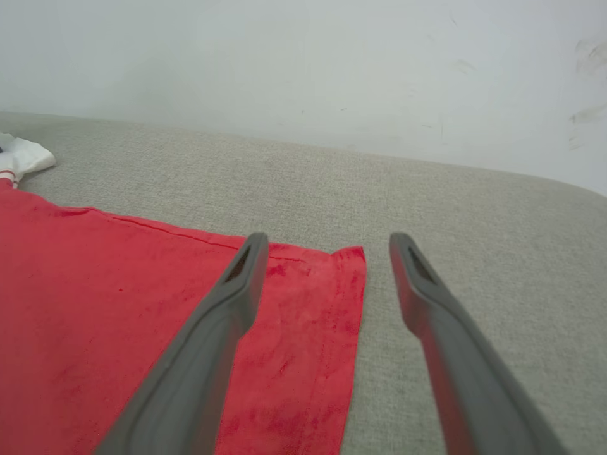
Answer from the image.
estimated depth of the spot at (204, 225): 0.237 m
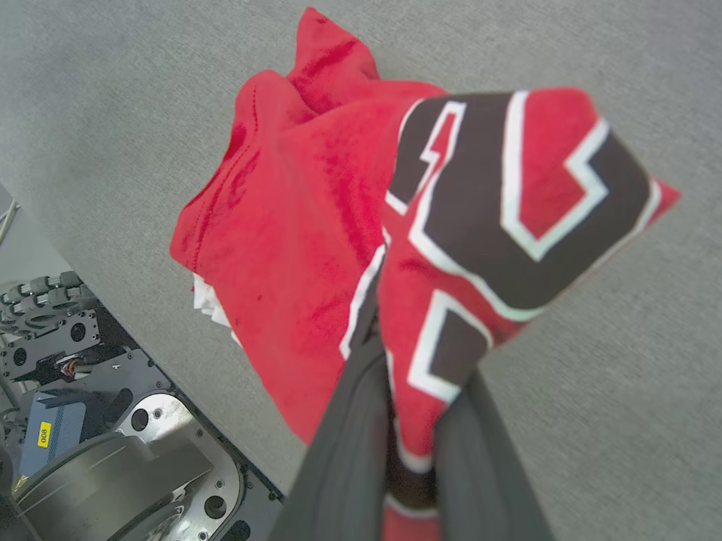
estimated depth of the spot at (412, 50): 0.229 m
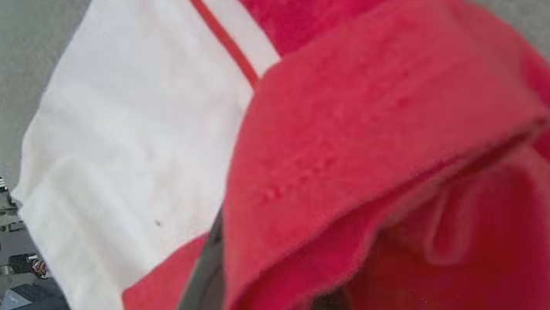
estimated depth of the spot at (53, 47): 0.195 m
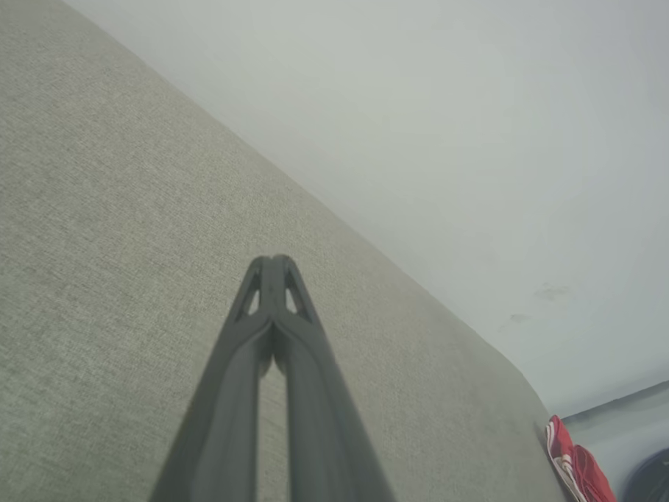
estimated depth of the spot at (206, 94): 0.599 m
